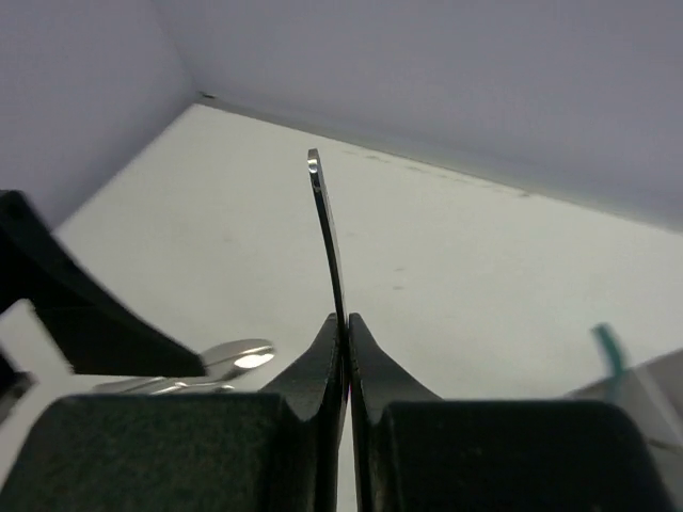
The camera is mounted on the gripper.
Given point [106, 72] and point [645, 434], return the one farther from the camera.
point [106, 72]
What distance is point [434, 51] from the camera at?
~51.5 cm
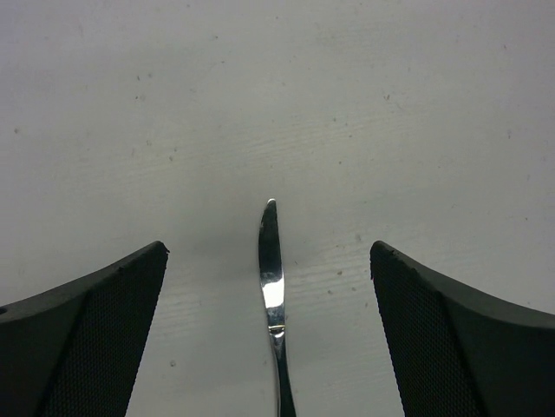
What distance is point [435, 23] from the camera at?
~25.0 cm
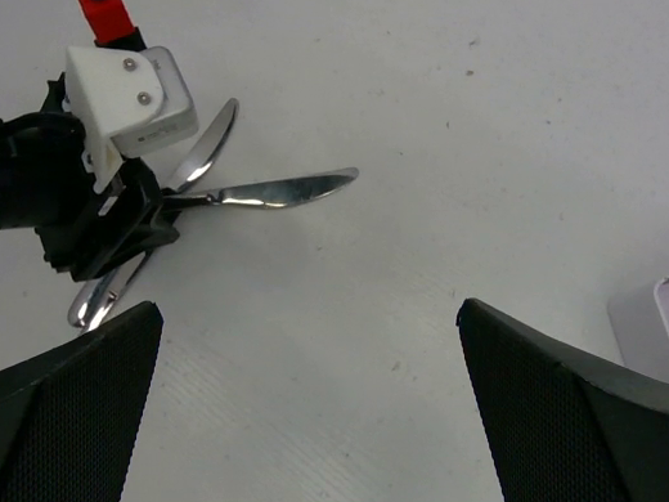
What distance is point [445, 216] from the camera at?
~37.4 cm
